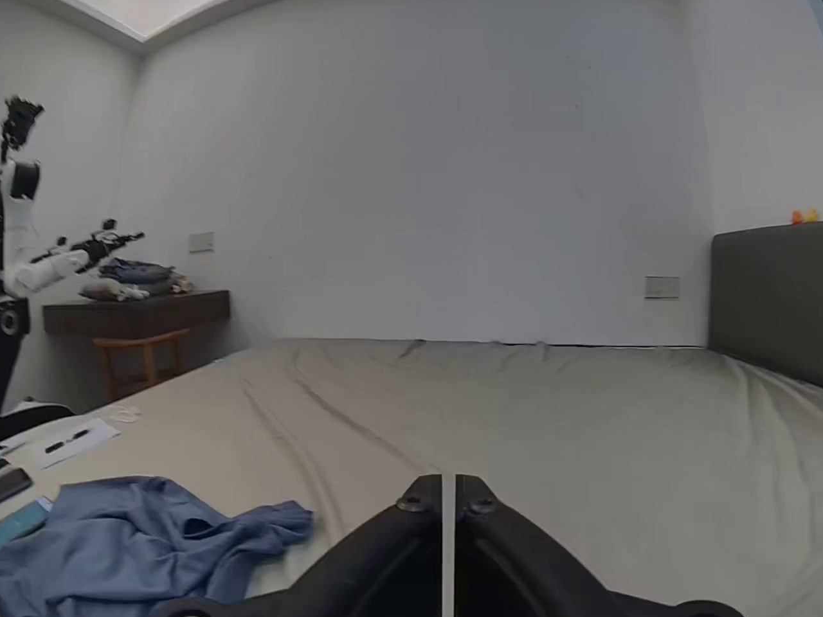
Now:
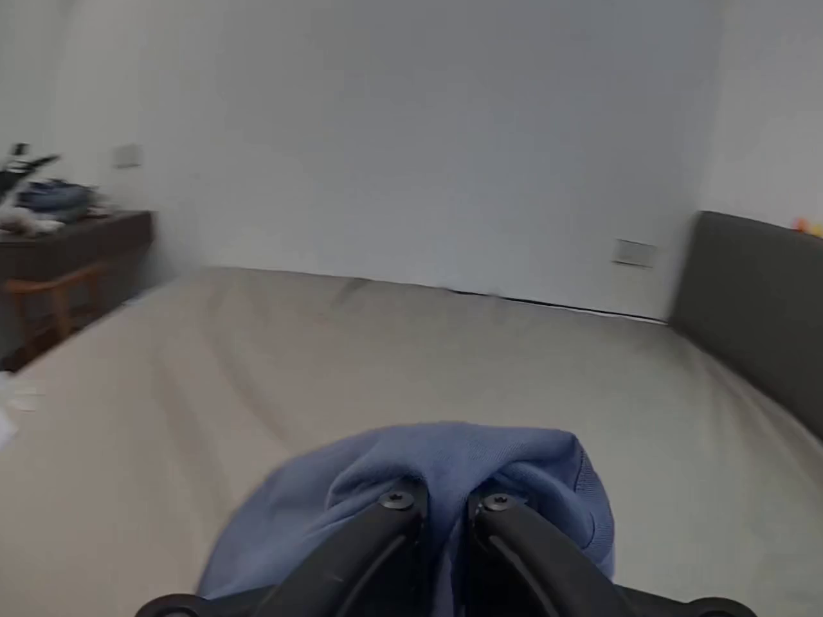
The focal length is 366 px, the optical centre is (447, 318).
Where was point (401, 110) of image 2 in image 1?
[440, 191]
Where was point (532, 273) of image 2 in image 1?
[572, 319]
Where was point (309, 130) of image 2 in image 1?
[365, 215]
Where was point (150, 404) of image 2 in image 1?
[244, 419]
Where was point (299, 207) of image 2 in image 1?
[362, 281]
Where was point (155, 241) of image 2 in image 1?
[232, 317]
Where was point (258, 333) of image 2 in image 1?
[334, 377]
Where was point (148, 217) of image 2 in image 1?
[225, 295]
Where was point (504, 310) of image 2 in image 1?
[550, 353]
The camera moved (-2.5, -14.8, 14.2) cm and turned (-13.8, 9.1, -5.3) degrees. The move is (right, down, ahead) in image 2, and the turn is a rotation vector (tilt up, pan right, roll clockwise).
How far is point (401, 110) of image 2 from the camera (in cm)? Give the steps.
Same point in image 1: (440, 191)
Lens distortion: too large to triangulate
Estimated depth ≈ 113.3 cm
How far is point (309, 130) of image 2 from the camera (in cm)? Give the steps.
Same point in image 1: (365, 215)
Lens distortion: too large to triangulate
Estimated depth ≈ 113.6 cm
